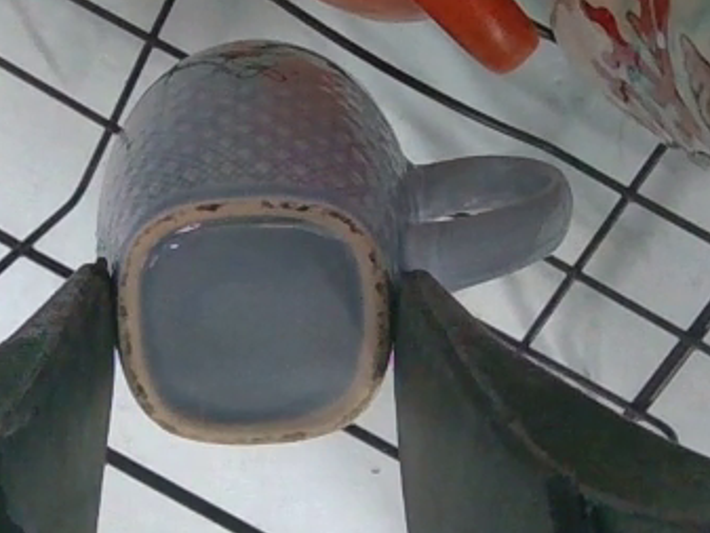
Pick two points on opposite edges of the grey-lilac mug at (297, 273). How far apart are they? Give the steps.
Actual size: about 6.4 cm
Edges: (219, 440), (377, 107)
Size in pixels = sqrt((377 - 219)^2 + (440 - 107)^2) = 369 px
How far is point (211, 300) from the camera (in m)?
0.136
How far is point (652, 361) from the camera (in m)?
0.270
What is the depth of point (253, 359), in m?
0.138
